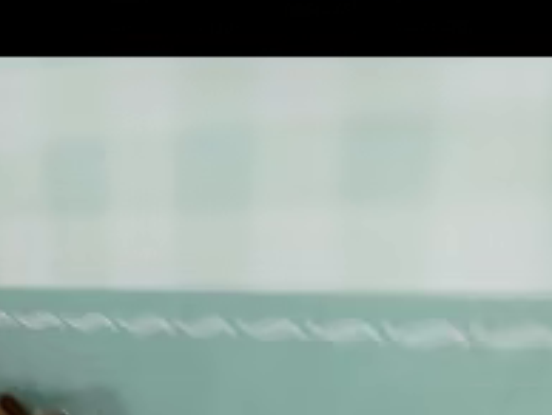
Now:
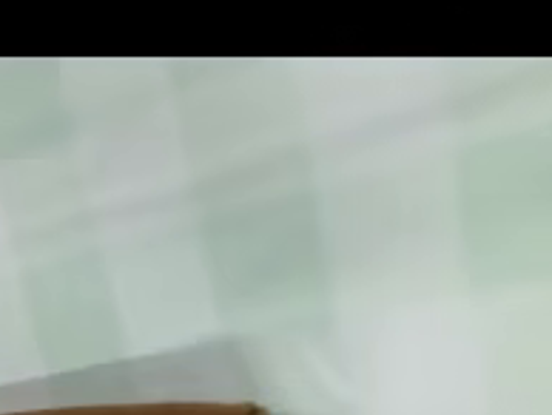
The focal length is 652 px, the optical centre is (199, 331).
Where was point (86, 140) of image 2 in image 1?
out of view
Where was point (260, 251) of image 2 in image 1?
out of view
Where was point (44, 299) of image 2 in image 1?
out of view
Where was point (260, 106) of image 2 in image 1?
out of view
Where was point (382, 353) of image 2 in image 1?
out of view
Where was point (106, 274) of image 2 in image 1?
out of view
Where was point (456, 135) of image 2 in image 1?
out of view
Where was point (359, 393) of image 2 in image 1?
out of view
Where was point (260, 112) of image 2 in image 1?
out of view
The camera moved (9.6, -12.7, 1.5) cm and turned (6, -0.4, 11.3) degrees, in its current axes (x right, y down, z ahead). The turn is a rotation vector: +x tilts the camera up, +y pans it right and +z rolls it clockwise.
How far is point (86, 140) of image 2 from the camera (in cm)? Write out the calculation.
Match in image 1: out of view, so can't triangulate
Depth by eye ≈ 23.0 cm
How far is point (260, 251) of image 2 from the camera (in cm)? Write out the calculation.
Match in image 1: out of view, so can't triangulate
Depth by eye ≈ 21.5 cm
